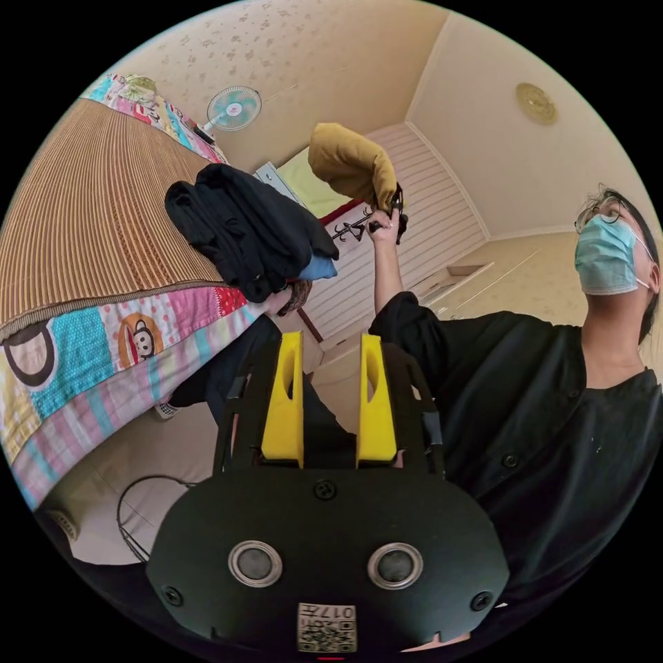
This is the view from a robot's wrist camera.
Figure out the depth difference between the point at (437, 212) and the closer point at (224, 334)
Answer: 1.88 m
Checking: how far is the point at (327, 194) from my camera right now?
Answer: 2.03 m
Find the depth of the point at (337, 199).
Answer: 2.06 m
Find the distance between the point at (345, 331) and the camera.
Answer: 3.04 m
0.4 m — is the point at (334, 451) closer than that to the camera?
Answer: yes
